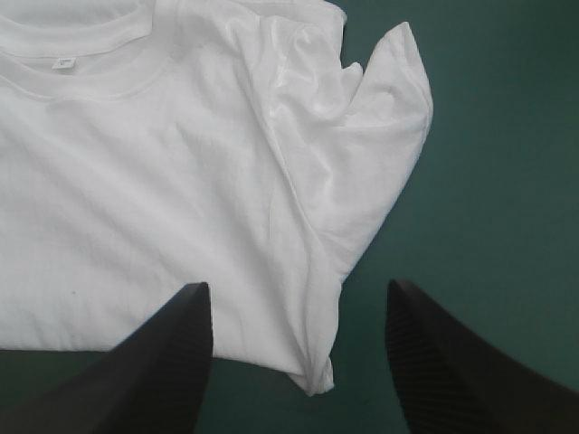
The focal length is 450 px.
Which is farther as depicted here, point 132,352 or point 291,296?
point 291,296

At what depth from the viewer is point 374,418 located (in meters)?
0.29

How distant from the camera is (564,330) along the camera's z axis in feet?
0.94

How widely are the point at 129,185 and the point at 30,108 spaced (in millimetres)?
107

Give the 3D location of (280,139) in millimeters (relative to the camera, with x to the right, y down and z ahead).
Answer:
(-5, -38, 297)

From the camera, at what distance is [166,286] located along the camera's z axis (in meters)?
0.31

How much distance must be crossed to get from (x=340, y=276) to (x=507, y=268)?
4.49 inches

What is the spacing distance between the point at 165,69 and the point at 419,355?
313mm

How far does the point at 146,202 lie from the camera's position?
0.33m

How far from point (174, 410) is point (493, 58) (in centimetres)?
33.1

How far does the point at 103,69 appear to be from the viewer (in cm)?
35.7

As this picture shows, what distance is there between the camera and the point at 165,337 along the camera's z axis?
3.52 inches

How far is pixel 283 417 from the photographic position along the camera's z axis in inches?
11.50

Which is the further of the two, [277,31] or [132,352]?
[277,31]

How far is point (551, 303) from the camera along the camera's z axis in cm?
29.3

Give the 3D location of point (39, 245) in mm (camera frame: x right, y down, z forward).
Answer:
(-181, 36, 329)

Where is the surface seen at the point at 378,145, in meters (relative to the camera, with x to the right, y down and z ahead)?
(0.060, -0.034, 0.299)

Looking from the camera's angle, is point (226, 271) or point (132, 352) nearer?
point (132, 352)

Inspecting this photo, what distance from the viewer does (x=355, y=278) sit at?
308 mm

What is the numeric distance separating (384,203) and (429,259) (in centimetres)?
5.2

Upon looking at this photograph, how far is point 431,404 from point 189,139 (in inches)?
10.85
